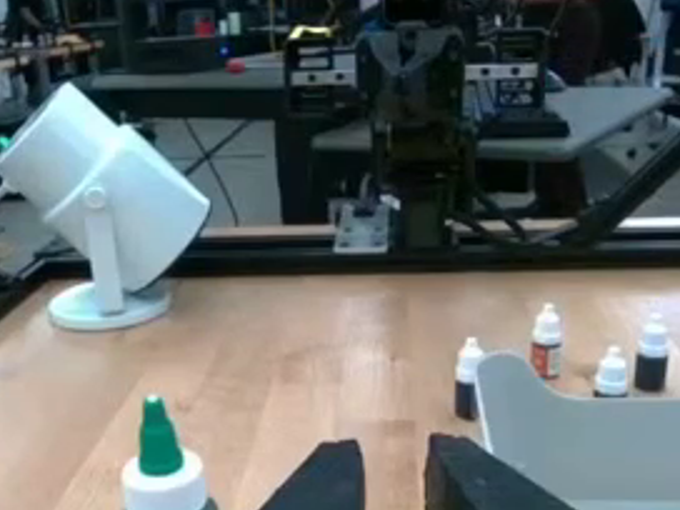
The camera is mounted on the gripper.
Point (181, 26) lies at roughly 124 centimetres from the camera.
The picture puts point (88, 41) at a depth of 367 centimetres.
From where the picture was taken, point (471, 413) is about 44 centimetres away.
